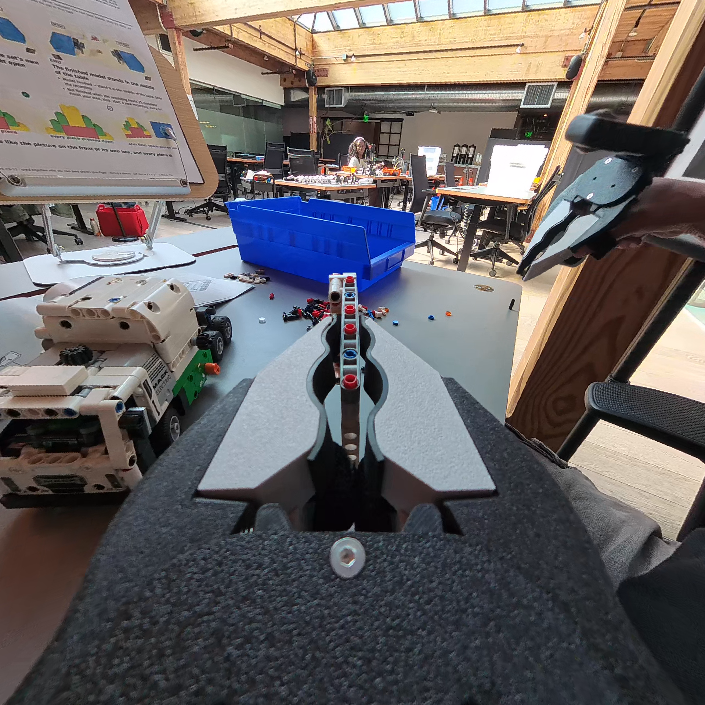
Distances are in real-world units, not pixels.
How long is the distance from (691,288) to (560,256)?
0.845 feet

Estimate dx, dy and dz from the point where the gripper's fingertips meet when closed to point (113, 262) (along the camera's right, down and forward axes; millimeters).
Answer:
(-400, -137, 343)

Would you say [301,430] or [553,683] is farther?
[301,430]

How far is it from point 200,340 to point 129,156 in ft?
1.325

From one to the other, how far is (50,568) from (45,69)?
578mm

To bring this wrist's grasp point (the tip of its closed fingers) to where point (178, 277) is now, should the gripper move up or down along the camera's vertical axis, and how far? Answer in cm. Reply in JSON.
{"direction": "up", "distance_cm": 10.6}

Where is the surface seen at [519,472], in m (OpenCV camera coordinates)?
(0.038, 0.028, 0.068)

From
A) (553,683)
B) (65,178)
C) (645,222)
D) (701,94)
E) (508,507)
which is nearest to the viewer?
(553,683)

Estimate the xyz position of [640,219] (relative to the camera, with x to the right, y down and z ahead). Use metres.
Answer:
(0.336, -0.156, 0.345)

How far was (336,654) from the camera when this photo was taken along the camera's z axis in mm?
40

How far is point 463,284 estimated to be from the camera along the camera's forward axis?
55.3 centimetres

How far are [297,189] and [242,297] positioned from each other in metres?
3.361

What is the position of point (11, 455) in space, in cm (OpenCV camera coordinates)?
(-17.9, 5.4, 15.5)

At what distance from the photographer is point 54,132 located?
1.242 feet

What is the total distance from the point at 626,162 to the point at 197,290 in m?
0.557

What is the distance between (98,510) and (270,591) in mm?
193

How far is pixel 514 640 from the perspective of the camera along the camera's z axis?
4.1cm

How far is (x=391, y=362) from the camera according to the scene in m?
0.104

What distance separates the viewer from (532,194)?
8.906 ft

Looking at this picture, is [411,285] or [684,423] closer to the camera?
[684,423]

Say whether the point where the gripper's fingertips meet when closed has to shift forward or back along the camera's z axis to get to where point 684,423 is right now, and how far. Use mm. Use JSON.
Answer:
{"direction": "forward", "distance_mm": 171}

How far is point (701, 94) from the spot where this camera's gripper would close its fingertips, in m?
0.628

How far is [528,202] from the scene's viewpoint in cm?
234.8

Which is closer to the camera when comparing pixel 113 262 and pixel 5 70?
pixel 5 70

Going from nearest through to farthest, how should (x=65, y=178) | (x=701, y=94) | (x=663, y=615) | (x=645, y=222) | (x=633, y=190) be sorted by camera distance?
(x=663, y=615) < (x=633, y=190) < (x=645, y=222) < (x=65, y=178) < (x=701, y=94)

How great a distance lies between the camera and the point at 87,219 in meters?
3.518

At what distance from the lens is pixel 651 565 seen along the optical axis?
0.269 meters
